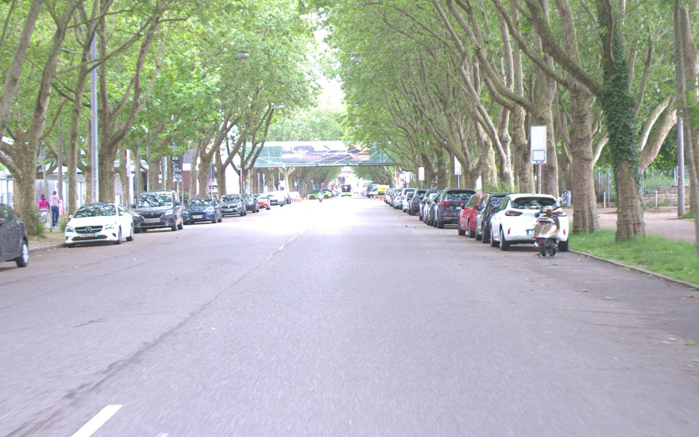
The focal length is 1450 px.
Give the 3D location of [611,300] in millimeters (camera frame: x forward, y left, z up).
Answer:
(20907, -3775, -1167)

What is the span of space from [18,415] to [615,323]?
905 centimetres

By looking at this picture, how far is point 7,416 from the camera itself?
384 inches

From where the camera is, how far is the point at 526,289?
22.7 meters

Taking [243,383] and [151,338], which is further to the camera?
[151,338]

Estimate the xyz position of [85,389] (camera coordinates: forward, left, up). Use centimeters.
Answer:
(1094, 199, -128)

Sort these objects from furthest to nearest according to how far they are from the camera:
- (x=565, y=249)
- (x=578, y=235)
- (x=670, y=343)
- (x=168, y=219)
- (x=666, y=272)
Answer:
1. (x=168, y=219)
2. (x=578, y=235)
3. (x=565, y=249)
4. (x=666, y=272)
5. (x=670, y=343)

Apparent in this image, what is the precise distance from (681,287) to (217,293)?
7.84m

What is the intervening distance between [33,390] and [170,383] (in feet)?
3.40

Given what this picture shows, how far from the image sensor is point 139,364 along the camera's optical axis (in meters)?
12.6

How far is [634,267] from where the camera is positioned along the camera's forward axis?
2915cm

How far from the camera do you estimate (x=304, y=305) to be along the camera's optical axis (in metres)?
19.2

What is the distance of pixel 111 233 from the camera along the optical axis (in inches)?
1860

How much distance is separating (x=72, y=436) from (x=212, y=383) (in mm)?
2580

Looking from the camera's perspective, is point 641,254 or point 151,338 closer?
point 151,338

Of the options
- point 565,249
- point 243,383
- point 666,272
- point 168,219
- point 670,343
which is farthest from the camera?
point 168,219

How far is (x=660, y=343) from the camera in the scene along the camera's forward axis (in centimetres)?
1481

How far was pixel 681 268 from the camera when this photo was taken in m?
27.4

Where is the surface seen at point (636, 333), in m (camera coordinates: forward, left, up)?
(15.84, -3.14, -1.25)

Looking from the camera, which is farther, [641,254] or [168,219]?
[168,219]

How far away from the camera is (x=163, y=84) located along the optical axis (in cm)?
7937

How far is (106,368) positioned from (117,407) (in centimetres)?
223

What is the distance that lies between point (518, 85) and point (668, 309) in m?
41.9
